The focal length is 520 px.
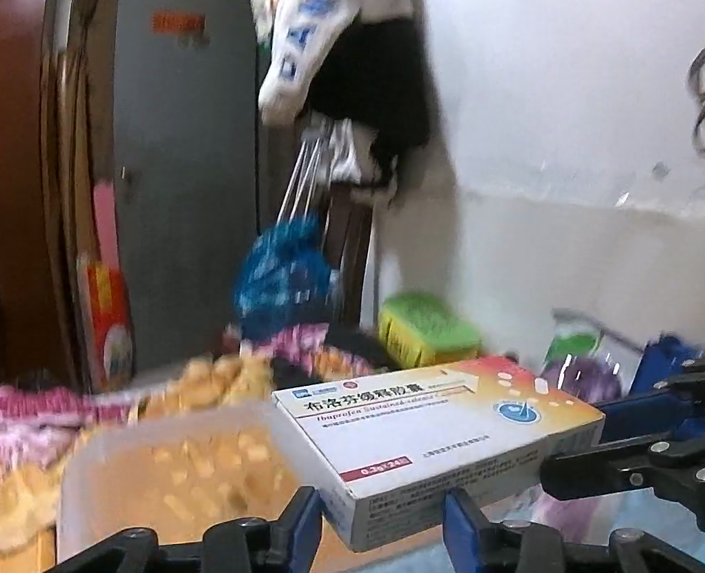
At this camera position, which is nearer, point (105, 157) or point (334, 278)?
point (334, 278)

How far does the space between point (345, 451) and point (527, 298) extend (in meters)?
1.05

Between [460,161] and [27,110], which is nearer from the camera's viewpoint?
[460,161]

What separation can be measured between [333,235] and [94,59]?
1686 mm

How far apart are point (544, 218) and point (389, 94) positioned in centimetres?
52.1

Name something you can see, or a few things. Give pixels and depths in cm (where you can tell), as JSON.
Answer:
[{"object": "grey door", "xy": [181, 169], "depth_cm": 246.8}, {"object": "clear plastic basket", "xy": [175, 480]}]

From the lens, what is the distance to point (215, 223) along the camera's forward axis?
2616 millimetres

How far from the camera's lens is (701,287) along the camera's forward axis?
0.74m

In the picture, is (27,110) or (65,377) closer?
(27,110)

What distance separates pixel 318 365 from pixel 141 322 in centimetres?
158.6

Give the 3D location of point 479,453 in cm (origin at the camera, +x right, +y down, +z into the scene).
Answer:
(4.0, 5.2, 15.4)

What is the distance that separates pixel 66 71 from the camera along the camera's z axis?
213.2 cm

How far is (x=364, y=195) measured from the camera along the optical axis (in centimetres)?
150.0

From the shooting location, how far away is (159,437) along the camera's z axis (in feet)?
0.82

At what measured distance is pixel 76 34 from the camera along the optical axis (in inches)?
86.39

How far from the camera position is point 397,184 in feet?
4.99

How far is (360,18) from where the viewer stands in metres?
1.23

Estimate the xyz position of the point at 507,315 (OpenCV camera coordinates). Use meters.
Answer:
(0.364, 0.062, 1.182)
